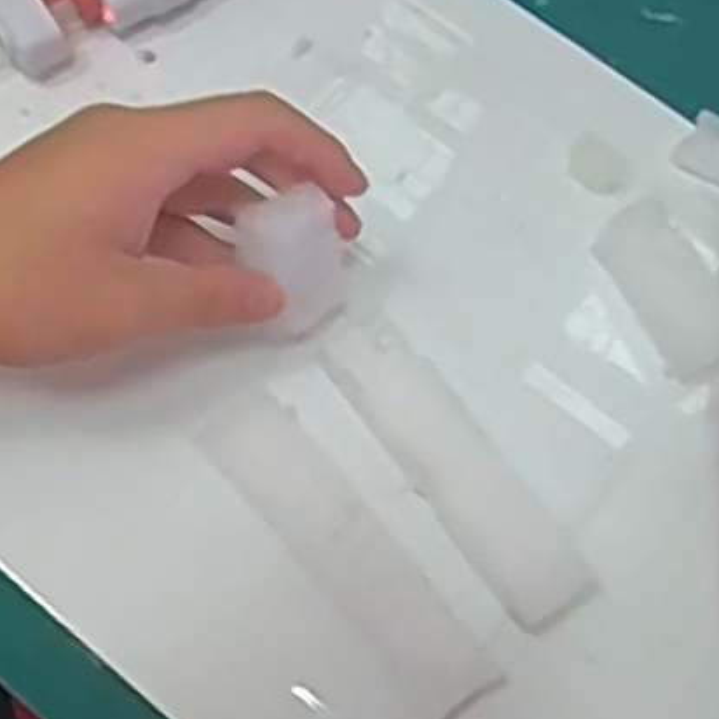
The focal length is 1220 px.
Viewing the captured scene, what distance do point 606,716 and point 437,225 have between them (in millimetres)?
182

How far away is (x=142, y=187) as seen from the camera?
348mm

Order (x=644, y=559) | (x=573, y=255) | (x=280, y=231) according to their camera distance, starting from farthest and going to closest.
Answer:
(x=573, y=255), (x=644, y=559), (x=280, y=231)

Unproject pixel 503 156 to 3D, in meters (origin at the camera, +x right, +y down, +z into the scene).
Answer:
(0.055, -0.078, 0.472)

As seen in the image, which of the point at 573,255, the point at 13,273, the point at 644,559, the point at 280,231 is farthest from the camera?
the point at 573,255

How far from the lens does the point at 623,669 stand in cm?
40.6

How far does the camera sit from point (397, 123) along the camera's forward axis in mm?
472

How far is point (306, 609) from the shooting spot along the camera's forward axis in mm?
393

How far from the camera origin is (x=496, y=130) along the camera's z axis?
1.561 ft

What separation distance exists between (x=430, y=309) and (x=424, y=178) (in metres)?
0.054

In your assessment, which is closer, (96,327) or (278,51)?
(96,327)

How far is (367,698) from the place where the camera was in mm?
384

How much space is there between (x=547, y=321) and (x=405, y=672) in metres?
0.141

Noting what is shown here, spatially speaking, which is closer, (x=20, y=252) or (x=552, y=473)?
(x=20, y=252)

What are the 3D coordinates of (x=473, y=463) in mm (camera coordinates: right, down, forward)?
(38, 35, 410)

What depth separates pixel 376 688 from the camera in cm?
38.4

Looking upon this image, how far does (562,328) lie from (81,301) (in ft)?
0.612

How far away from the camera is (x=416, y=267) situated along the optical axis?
0.451 metres

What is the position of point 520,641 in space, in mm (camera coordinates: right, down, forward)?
(52, 92, 403)

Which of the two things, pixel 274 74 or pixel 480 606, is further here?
pixel 274 74

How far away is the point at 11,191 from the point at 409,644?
18.4 cm

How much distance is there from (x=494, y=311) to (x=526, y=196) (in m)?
0.049

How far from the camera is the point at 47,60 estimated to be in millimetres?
452
